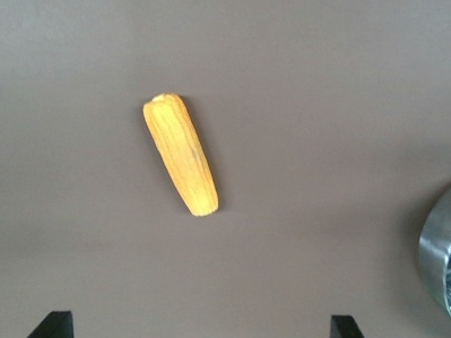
Looking at the picture, what's the actual width of the corn located at (167, 118)?

About 4.8 cm across.

How much does the corn located at (167, 118) measure along its longest side?

Around 15.4 cm, longest side.

What is the distance between the camera and the corn located at (167, 118)?

It's about 50.7 cm away.

